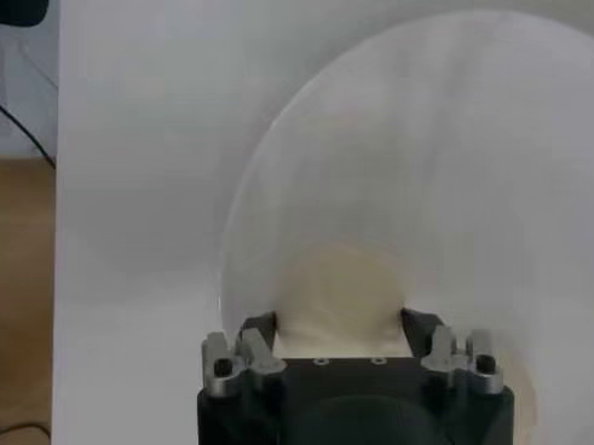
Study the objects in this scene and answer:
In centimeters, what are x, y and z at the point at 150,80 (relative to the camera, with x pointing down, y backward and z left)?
(-8.0, -23.2, 8.3)

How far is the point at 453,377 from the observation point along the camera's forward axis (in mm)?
150

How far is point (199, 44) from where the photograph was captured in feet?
0.761

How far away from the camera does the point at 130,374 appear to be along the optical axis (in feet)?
0.802

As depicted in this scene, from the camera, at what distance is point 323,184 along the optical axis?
23.0cm

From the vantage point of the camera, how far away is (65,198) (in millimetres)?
235

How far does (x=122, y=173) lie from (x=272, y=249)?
96 mm

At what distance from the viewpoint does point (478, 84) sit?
22.7 centimetres

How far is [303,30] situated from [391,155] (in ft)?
0.293

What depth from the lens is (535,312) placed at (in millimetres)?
252

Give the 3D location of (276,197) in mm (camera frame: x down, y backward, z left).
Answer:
(-14, -225, 11)

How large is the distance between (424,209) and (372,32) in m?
0.111

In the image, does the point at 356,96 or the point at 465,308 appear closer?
the point at 356,96

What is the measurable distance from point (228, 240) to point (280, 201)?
36 millimetres

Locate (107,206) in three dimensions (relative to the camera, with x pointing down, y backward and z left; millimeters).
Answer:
(-9, -236, 109)

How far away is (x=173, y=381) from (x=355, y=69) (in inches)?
8.30

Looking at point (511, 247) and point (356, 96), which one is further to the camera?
point (511, 247)

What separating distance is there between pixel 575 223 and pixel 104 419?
32.2cm

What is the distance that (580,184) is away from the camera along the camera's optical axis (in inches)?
9.60

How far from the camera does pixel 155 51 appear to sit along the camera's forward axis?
231 mm
